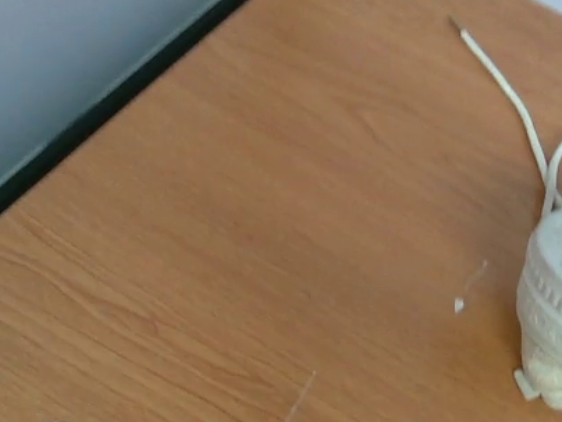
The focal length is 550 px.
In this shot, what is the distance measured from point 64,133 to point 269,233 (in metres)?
0.173

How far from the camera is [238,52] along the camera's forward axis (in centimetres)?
36.9

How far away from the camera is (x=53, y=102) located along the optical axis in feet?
1.195

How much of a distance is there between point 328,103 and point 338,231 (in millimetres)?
95

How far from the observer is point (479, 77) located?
0.382 m

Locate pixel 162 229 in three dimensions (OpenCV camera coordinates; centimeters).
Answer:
(-6.2, 1.0, 29.2)

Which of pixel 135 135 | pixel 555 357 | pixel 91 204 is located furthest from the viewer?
pixel 135 135

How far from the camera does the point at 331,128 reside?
34.1 centimetres

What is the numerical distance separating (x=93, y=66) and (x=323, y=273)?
0.215 metres

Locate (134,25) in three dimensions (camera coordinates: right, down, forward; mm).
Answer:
(-100, -126, 396)

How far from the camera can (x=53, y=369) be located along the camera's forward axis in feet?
0.810

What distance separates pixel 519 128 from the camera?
14.14 inches

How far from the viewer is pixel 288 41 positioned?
14.97 inches

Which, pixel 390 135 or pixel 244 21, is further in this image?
pixel 244 21

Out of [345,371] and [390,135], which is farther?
[390,135]

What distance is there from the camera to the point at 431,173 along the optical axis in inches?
13.01

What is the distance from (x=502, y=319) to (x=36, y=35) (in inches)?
11.95

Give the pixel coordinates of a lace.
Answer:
[516, 99]
